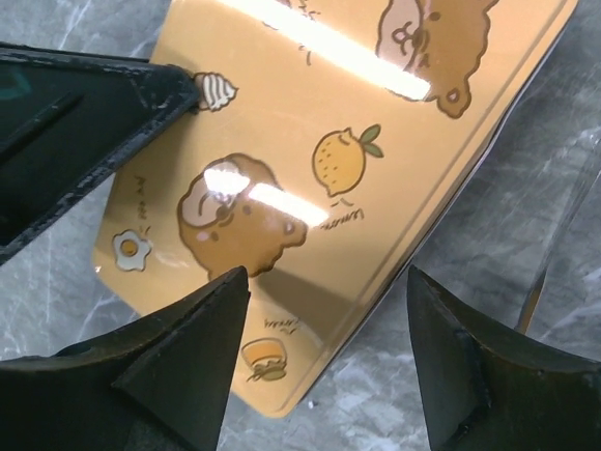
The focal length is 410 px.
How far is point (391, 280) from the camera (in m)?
0.146
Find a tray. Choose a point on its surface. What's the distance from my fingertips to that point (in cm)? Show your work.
Where the fingertips would meet: pixel (324, 278), depth: about 14.9 cm
Tray: pixel (355, 97), depth: about 12.7 cm
Ahead = object depth - fingertip depth = 12.7 - 14.9 = -2.2 cm
Right of the fingertips: about 1.0 cm
Down from the fingertips: about -5.9 cm
Distance = sqrt(ahead^2 + right^2 + down^2) = sqrt((-2.2)^2 + 1.0^2 + (-5.9)^2) = 6.4 cm
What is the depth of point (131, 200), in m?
0.166
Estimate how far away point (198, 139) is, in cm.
14.8
